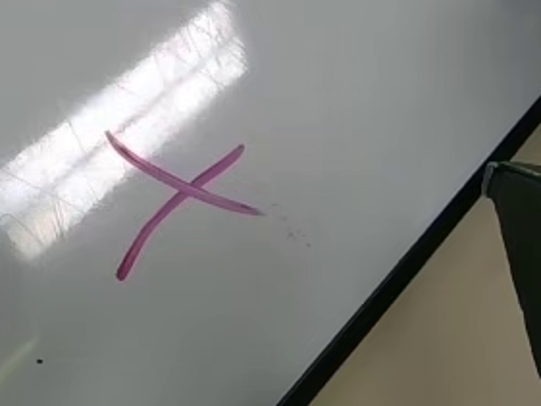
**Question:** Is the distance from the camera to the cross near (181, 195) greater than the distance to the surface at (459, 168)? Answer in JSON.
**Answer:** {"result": false}

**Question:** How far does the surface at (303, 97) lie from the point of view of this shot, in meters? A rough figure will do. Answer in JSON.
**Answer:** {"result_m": 0.18}

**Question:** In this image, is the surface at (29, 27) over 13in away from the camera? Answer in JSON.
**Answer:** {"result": false}

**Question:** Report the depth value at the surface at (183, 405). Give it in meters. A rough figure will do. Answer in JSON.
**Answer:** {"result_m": 0.14}

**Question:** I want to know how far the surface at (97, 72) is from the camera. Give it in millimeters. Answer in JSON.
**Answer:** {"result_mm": 158}

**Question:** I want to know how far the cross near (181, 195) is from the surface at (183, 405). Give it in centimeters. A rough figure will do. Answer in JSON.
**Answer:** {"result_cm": 4}

